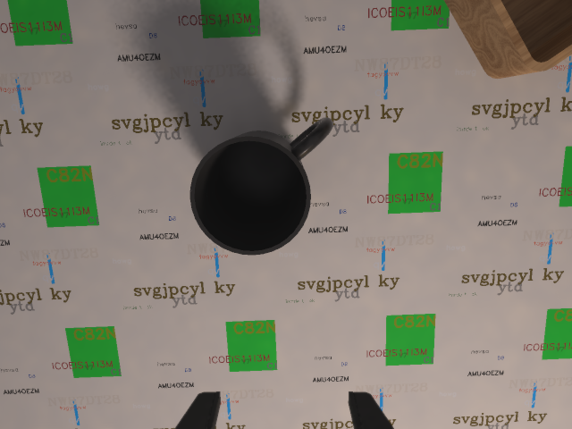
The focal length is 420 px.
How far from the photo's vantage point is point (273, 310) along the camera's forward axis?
41.8 centimetres

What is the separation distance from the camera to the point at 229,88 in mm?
369

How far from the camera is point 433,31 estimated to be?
0.360 metres

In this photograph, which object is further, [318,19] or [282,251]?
[282,251]

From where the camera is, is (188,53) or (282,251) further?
(282,251)

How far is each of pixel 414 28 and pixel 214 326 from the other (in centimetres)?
33.4

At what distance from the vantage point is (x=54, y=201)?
0.391 meters

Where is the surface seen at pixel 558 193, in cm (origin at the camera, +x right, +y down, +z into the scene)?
(25.5, -2.0, 39.3)

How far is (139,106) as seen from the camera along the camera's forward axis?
1.221ft

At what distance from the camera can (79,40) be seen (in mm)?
359

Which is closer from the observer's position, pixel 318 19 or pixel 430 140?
pixel 318 19

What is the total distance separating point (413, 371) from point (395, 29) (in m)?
0.332

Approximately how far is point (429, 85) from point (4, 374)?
1.657ft

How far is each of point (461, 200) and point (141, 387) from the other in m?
0.373

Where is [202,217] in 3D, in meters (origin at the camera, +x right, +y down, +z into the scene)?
(-0.057, 0.002, 0.288)

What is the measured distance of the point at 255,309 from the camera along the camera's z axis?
0.417 m

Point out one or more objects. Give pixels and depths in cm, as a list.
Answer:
- mug (255,189): 38.6 cm

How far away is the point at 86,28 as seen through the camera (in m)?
0.357
